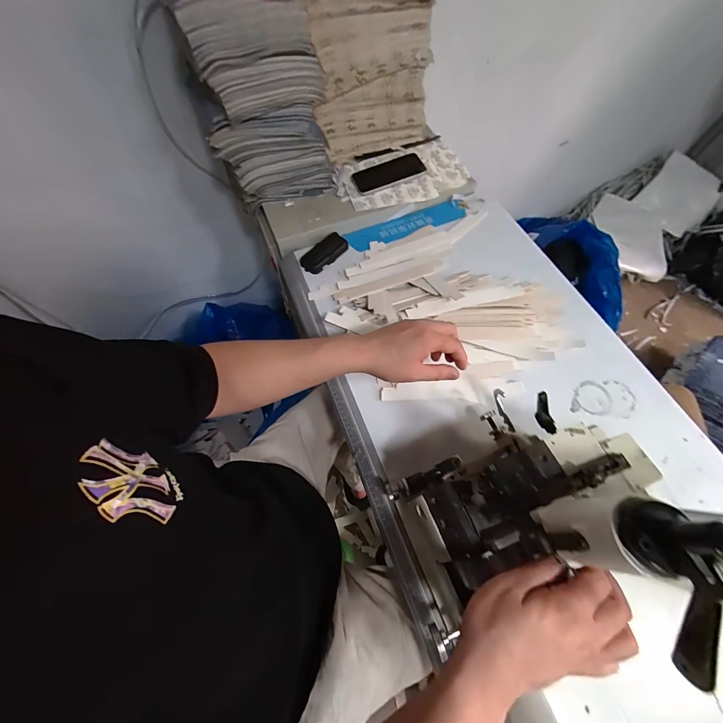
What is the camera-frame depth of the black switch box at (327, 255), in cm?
70.3
